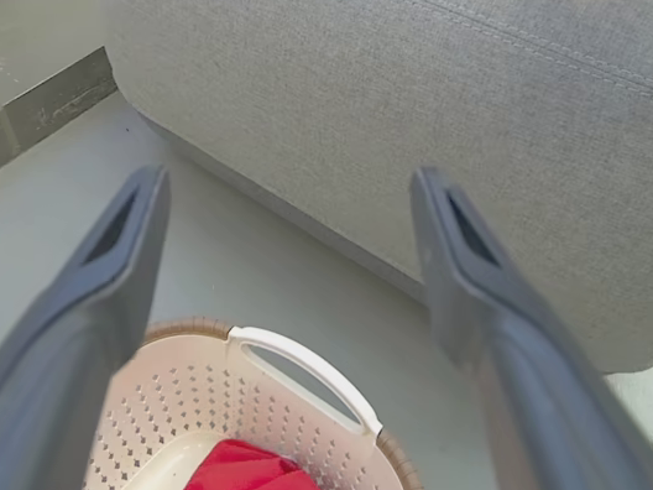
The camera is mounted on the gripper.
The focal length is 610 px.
Estimate the camera's range to the white handle at <311, 365>. Answer in a sentence. -> From where the picture was taken, the white handle at <311, 365> is about 380 mm away.
What's the as-the-crow-flies distance from the white handle at <311, 365> to point <625, 340>? Answer in a sentence. -> From the white handle at <311, 365> to point <625, 340> it is 211 mm.
Point <604, 326> from point <564, 27>, distance? Answer in a sentence. -> The real-world distance between point <604, 326> and point <564, 27> is approximately 196 mm.
I'd like to know which is nearer the camera: point <214, 381> or point <172, 118>. Answer in a sentence. -> When point <214, 381> and point <172, 118> are compared by distance to the camera, the closer is point <214, 381>.
How much more depth does point <564, 27> have than point <635, 473>? Answer in a sentence. -> The extra depth of point <564, 27> over point <635, 473> is 276 mm.
Depth comparison between point <499, 326> and point <625, 340>: which is farther? Answer in a sentence. -> Of point <499, 326> and point <625, 340>, the camera is farther from point <625, 340>.
Guess how far point <604, 326> is from the lens. Answer in a sentence. -> Point <604, 326> has a depth from the camera of 419 mm.
What's the straight distance from point <172, 118> over to point <635, 473>? Answer in a sentence. -> distance from point <172, 118> to point <635, 473> is roughly 519 mm
